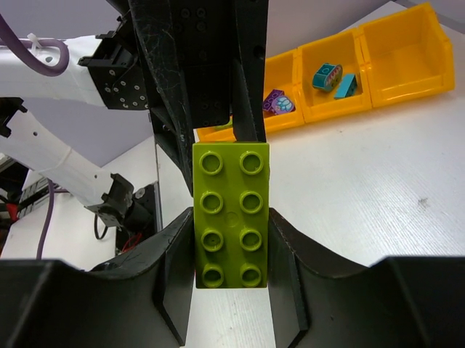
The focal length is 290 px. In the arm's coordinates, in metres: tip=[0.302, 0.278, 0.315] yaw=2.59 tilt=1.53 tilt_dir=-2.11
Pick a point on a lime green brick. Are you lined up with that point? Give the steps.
Lime green brick: at (231, 214)
Going straight down, the gripper lands at: (337, 323)
Gap right in the picture: about 0.013 m (measured in the arm's xy plane; from this camera angle, the point appears left of the landing spot)
Gap up in the picture: about -0.018 m (measured in the arm's xy plane; from this camera angle, the point appears above the landing spot)
Picture right, in the arm's axes = (cos(yaw), sin(yaw)) = (cos(2.59), sin(2.59)) = (-0.852, 0.524)
Picture up, in the arm's axes = (-sin(yaw), cos(yaw)) = (-0.524, -0.852)
Move = gap right * picture right + gap up * picture up = 0.013 * (-0.852, 0.524) + (-0.018) * (-0.524, -0.852) = (-0.002, 0.022) m
New position = tip + move = (0.302, 0.278) + (-0.002, 0.022) = (0.300, 0.300) m
Distance to move = sqrt((-0.002)^2 + 0.022^2) = 0.022 m
Lined up (within 0.02 m)? 0.022 >= 0.02, so no
